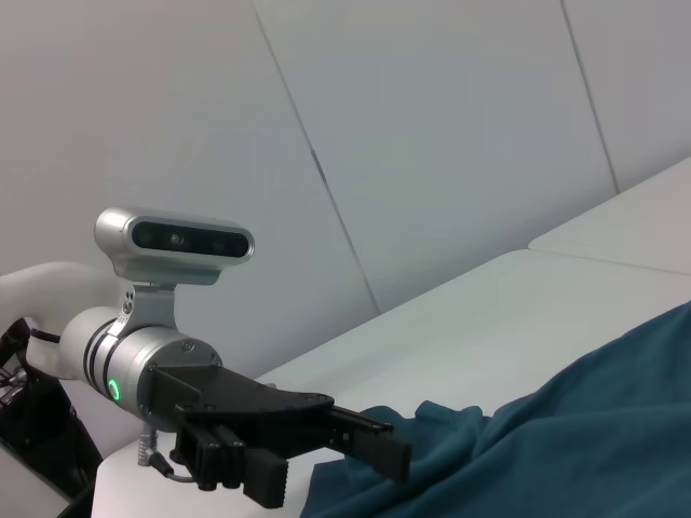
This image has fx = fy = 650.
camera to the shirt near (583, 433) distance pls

43.4 cm

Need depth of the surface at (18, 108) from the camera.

79.6 cm

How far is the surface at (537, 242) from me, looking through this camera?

86.9 cm

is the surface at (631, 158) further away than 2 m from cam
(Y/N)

N

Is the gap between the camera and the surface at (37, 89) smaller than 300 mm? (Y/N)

N

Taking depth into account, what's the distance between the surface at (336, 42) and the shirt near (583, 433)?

61.8 cm

